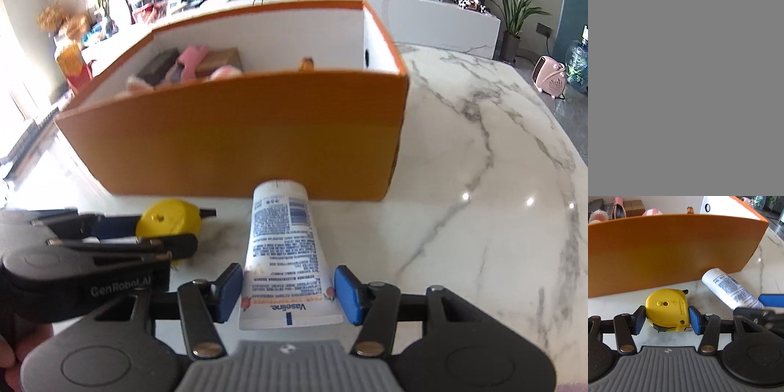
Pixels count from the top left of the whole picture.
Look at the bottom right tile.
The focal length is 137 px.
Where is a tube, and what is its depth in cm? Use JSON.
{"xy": [728, 289], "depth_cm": 17.2}
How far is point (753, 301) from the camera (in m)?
0.157
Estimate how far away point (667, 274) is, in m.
0.191
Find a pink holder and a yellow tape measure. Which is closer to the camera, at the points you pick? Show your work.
Pink holder: pixel (619, 208), depth ≈ 21.8 cm
Yellow tape measure: pixel (667, 309), depth ≈ 14.4 cm
Depths: 14.4 < 21.8
Closer: yellow tape measure
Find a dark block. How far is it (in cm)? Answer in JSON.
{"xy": [594, 208], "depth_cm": 21.4}
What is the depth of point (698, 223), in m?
0.135
